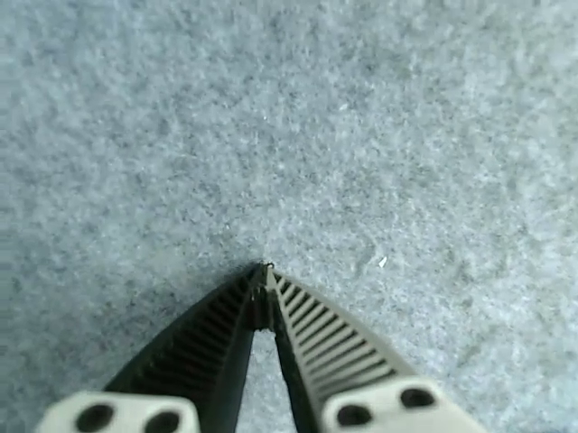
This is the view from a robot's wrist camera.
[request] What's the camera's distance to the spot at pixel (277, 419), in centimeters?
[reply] 13.8
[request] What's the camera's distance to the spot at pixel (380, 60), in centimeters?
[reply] 10.4
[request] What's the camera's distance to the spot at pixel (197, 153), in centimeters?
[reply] 11.1
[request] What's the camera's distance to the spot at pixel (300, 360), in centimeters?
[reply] 8.7
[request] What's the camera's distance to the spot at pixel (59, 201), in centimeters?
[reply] 11.5
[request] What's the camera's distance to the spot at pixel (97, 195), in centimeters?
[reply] 11.5
